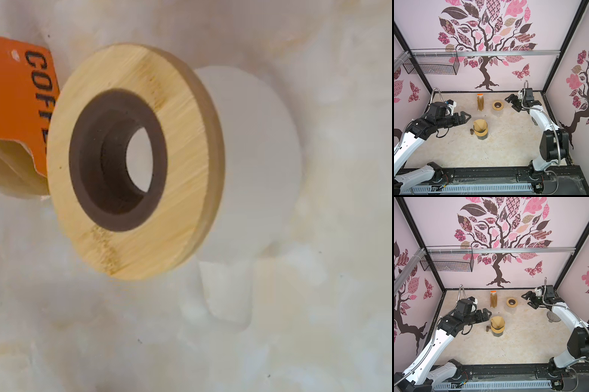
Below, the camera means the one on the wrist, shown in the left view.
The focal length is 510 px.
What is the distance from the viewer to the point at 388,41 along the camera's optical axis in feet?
0.85

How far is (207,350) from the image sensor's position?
33.0cm

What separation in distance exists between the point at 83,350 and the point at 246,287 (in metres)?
0.16

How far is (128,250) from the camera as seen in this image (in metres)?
0.23

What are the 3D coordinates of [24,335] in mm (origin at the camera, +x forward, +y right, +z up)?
(440, -155, -117)

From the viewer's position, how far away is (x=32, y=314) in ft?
1.41

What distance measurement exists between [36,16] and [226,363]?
288 mm

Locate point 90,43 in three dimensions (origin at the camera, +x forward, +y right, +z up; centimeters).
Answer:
(36.9, -8.1, 10.8)

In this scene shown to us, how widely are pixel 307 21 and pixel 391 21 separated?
3.9 cm

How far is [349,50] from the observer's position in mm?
269

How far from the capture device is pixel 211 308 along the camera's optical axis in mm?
327

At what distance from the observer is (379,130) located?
0.871 feet

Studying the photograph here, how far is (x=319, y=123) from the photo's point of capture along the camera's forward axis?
11.05 inches

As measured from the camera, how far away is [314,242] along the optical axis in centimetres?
28.8

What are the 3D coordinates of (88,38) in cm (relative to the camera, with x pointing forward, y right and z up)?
(36.8, -8.2, 11.2)

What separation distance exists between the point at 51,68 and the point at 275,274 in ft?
0.73
